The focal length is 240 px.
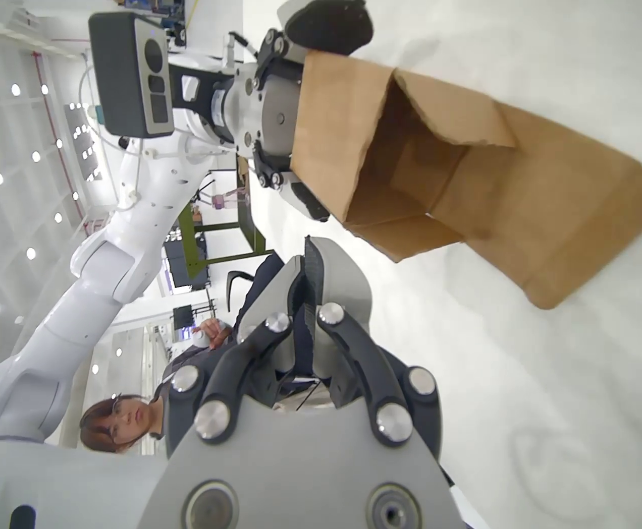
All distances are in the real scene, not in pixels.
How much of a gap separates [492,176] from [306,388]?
87.0 centimetres

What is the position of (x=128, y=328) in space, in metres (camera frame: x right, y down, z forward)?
(-4.779, 1.589, 5.657)

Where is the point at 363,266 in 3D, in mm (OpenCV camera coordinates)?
(45, 1, 270)

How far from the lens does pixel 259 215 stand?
22.41 inches

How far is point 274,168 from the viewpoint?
0.615ft

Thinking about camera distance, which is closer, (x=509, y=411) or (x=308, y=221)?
(x=509, y=411)

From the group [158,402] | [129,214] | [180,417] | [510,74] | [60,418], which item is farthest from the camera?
[158,402]

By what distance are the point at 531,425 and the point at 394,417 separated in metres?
0.166

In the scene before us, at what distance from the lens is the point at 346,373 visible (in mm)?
77

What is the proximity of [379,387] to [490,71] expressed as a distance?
173 millimetres

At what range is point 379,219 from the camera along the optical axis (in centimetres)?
15.7

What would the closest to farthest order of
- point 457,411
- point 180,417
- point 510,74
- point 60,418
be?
point 180,417, point 510,74, point 457,411, point 60,418

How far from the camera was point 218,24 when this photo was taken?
2.462m

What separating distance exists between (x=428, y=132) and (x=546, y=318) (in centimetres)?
13.8

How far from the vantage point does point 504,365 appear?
0.523 feet

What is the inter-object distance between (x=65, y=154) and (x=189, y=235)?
6.972 meters

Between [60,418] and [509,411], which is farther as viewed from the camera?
[60,418]

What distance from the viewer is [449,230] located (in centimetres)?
16.5

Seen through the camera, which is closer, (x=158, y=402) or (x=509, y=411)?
(x=509, y=411)

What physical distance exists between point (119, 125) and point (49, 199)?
289.22 inches

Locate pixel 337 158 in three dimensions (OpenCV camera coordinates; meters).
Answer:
(0.009, -0.063, 0.138)

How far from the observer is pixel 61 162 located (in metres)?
4.746

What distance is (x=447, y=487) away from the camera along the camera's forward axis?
0.051 metres
